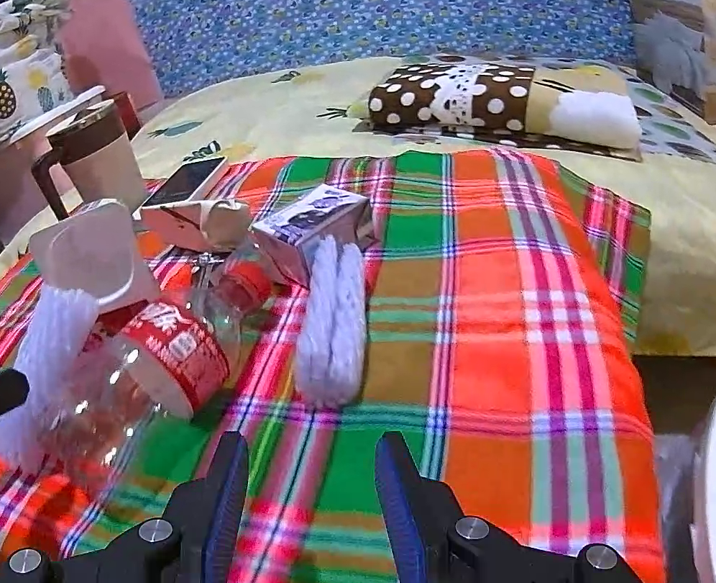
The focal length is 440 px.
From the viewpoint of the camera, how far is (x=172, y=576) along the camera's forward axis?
6.2 cm

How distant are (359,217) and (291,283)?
67 millimetres

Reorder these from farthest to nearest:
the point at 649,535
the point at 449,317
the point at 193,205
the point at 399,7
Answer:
the point at 399,7
the point at 193,205
the point at 449,317
the point at 649,535

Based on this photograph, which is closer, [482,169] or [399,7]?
[482,169]

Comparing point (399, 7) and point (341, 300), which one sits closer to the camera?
point (341, 300)

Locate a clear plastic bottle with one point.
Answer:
(145, 378)

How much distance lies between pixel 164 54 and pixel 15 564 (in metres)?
1.649

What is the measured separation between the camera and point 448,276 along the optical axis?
0.284 metres

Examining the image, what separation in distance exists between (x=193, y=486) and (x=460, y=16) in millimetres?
1429

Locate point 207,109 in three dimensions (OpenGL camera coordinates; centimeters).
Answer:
(-41.0, 52.9, -113.4)

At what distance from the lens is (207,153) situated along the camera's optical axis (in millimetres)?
829

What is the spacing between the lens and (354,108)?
2.535ft

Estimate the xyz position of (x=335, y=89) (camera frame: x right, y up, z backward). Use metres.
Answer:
(-0.047, 0.529, -1.075)

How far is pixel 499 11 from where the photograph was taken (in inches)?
43.72

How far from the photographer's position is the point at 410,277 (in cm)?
28.9

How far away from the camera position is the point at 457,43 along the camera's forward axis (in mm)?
1205

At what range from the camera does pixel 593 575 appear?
0.201 feet

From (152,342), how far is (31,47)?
1186mm
